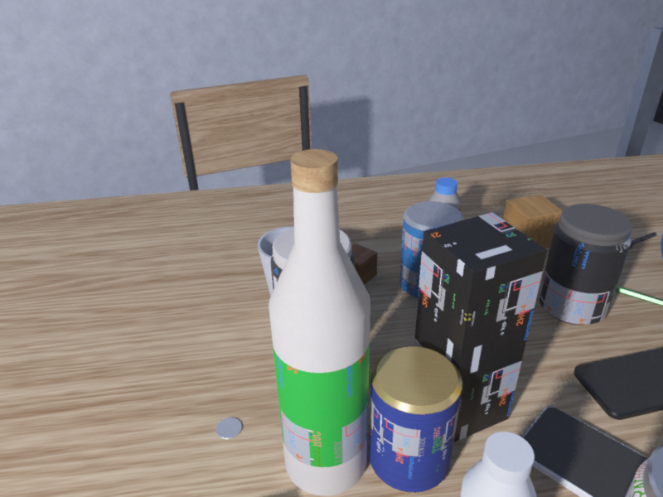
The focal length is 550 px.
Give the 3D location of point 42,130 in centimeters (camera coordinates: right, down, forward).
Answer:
(-122.4, -50.0, 231.9)

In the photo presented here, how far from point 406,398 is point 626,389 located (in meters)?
0.281

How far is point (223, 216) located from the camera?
0.903 meters

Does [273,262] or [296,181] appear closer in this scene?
[296,181]

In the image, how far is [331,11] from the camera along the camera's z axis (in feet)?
8.273

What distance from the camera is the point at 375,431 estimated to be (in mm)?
463

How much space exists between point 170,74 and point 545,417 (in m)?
2.273

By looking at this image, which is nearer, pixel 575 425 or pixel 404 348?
pixel 404 348

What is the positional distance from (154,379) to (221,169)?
1.217 meters

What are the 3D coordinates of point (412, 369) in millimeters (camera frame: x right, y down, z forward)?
(67, 100, 454)

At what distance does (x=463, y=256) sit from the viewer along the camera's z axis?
0.429 m

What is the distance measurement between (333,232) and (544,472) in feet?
1.017

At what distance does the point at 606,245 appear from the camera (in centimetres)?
59.6

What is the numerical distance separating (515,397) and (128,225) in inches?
25.05

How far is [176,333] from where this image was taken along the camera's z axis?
662 mm

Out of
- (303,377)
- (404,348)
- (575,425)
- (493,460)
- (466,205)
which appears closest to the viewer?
(493,460)

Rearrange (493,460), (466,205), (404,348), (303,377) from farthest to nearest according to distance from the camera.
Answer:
(466,205)
(404,348)
(303,377)
(493,460)

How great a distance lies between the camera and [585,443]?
509 millimetres

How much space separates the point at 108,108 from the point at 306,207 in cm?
230.8

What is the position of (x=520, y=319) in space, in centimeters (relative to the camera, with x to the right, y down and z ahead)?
(16.1, 6.0, 46.7)

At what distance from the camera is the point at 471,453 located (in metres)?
0.512

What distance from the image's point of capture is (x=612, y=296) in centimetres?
64.4
